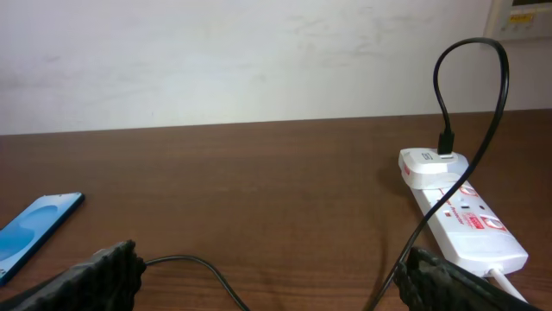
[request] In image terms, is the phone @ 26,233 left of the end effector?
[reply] Yes.
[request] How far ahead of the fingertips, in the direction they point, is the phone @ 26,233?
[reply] About 211 mm.
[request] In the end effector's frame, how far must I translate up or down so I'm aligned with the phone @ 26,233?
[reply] 172 mm down.
